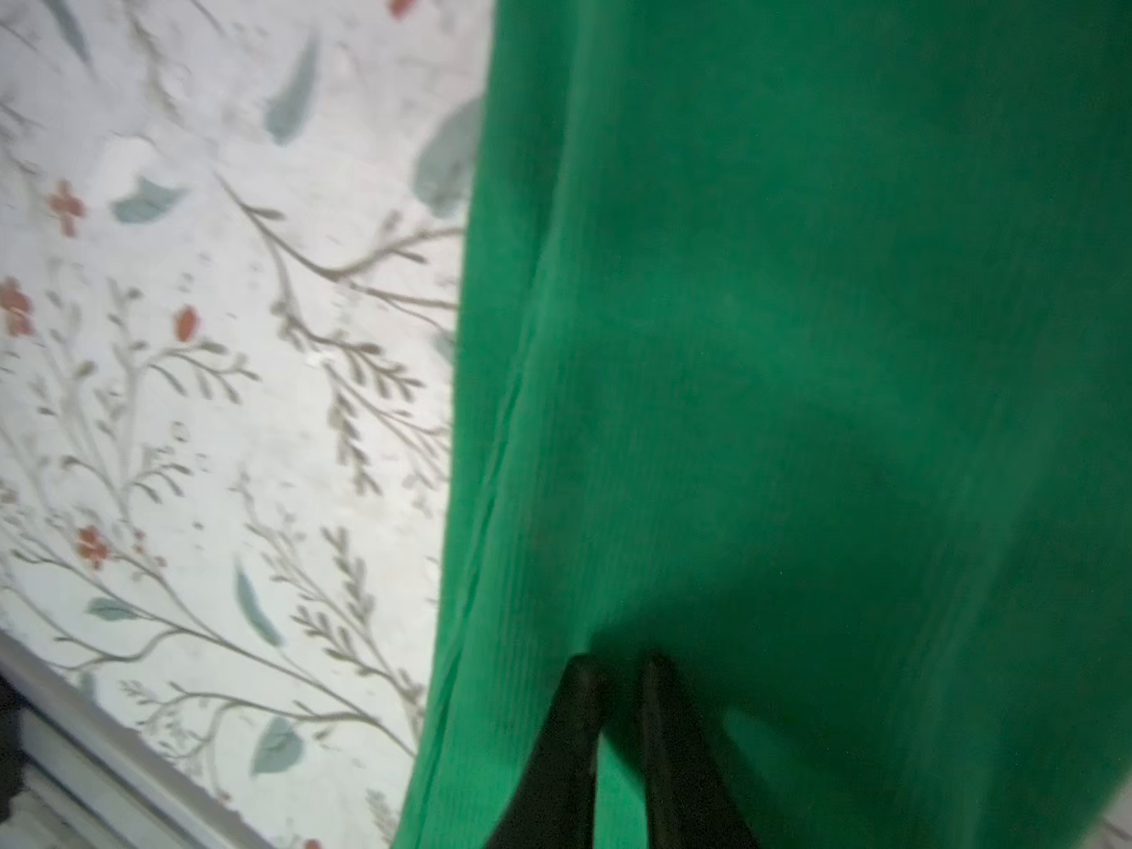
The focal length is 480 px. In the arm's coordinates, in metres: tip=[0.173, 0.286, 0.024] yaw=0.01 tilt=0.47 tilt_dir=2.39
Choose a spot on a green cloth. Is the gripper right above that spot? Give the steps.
Green cloth: at (736, 446)
Spot straight below the gripper: (628, 659)
Offset right in the image ~ 0.020 m
Offset up in the image ~ 0.044 m
Image right, in the arm's axes = (cos(yaw), sin(yaw)) = (cos(0.01), sin(0.01)) = (1.000, 0.010)
Image up, in the arm's axes = (-sin(yaw), cos(yaw)) = (-0.010, 1.000)
Move = offset right * image right + offset up * image up = 0.020 * (1.000, 0.010) + 0.044 * (-0.010, 1.000) = (0.020, 0.044) m
Goal = tip + move = (0.173, 0.286) + (0.020, 0.044) = (0.193, 0.330) m
Distance to move = sqrt(0.020**2 + 0.044**2) = 0.048 m
Lined up (within 0.02 m)? 0.048 >= 0.02, so no
